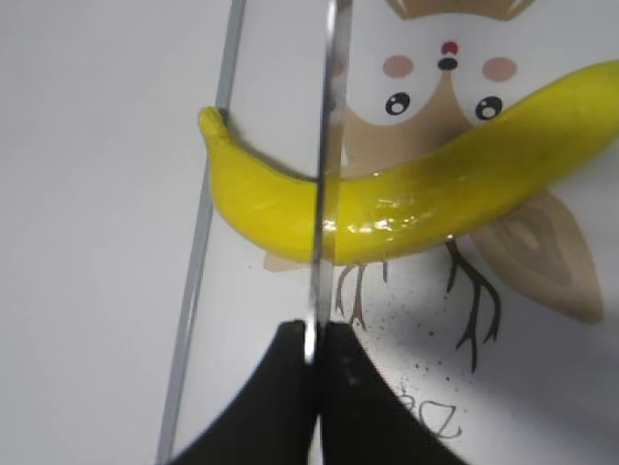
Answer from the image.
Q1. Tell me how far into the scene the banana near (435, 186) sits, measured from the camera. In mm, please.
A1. 200 mm

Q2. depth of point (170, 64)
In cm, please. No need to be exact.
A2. 28 cm

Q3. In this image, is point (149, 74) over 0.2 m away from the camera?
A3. yes

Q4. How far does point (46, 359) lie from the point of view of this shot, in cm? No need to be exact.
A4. 29 cm

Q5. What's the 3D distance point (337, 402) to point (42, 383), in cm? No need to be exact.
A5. 25 cm

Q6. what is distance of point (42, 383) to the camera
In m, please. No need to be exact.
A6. 0.29 m

